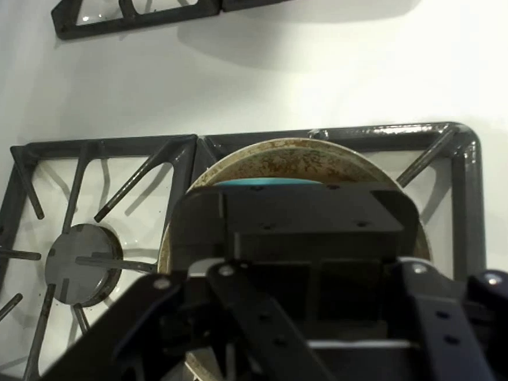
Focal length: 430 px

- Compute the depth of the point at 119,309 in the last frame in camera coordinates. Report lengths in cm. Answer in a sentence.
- Its depth is about 10.4 cm.
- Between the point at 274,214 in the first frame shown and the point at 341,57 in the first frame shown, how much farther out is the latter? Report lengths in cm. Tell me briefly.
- Looks like 25.3 cm.
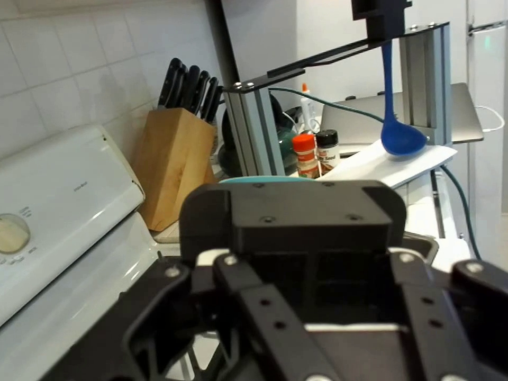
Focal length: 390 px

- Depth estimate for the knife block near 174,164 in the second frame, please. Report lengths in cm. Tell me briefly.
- 80.2 cm, roughly.
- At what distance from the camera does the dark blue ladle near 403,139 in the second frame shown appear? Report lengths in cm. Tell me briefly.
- Estimated at 76.1 cm.
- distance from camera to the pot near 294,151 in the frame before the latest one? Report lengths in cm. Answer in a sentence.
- I'd say 28.5 cm.
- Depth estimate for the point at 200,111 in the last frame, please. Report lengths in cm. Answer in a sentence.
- The point at 200,111 in the last frame sits about 91.2 cm away.
